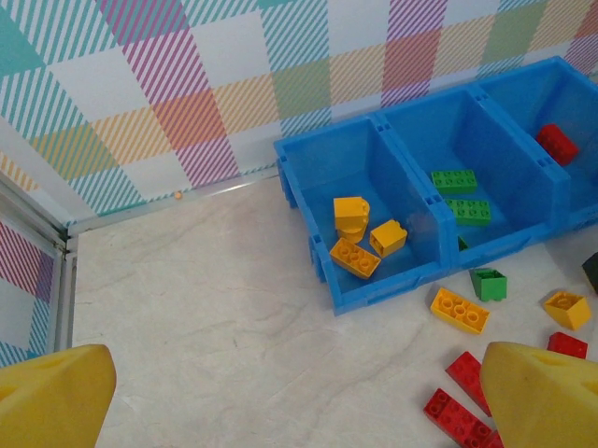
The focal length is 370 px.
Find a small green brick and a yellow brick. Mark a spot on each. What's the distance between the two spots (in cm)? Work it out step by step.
Small green brick: at (489, 282), depth ~ 46.1 cm
Yellow brick: at (387, 238), depth ~ 50.2 cm
Gap in the image plane ~ 13.1 cm
Depth gap = 50.2 - 46.1 = 4.1 cm
Total distance = sqrt(gap in the image plane**2 + depth gap**2) = sqrt(13.1**2 + 4.1**2) = 13.7 cm
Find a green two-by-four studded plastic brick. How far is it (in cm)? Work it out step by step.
Location: (470, 212)
Edge pixels: (468, 200), (468, 225)
Apparent span = 225 - 200 = 25 px
Actual span ~ 3.7 cm
Distance = focal length * actual span / apparent span = 370 * 3.7 / 25 = 54.8 cm
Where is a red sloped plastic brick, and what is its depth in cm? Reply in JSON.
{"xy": [463, 371], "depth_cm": 41.7}
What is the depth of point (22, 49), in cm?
40.9
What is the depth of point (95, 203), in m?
0.621
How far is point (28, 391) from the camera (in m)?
0.066
